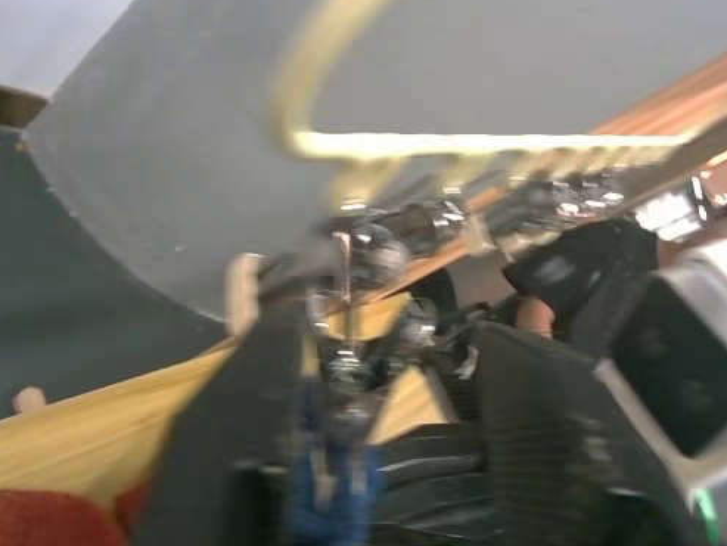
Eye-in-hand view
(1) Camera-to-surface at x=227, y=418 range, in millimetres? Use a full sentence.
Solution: The distance between the lens and the surface at x=227, y=418 is 68 millimetres.
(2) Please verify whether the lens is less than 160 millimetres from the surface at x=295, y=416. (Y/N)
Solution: Y
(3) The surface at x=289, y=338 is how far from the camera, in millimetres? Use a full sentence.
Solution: In this image, the depth of the surface at x=289, y=338 is roughly 85 millimetres.
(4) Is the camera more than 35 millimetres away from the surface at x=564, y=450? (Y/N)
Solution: Y
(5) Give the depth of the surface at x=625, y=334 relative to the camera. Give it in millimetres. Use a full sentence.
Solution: The distance from the camera to the surface at x=625, y=334 is 148 millimetres.
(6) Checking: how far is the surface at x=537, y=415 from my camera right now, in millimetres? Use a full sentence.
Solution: The distance from the camera to the surface at x=537, y=415 is 78 millimetres.
